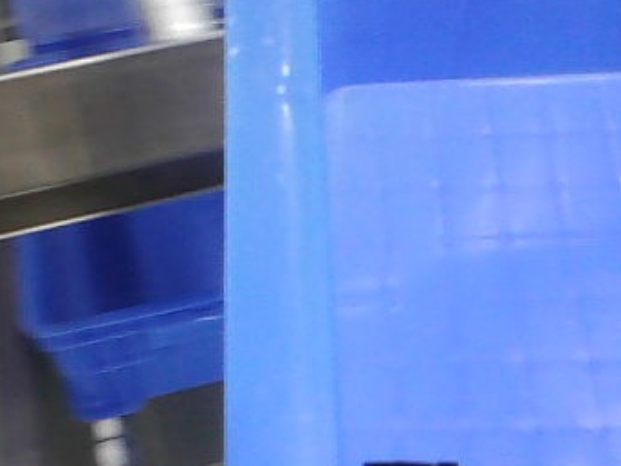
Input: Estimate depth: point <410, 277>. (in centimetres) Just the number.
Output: 31.1
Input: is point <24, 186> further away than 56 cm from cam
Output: no
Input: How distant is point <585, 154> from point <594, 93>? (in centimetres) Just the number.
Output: 2.2
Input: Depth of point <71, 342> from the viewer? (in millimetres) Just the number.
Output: 772
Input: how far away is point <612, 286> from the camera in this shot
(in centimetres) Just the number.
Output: 29.9
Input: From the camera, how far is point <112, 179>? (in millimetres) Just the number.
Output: 458
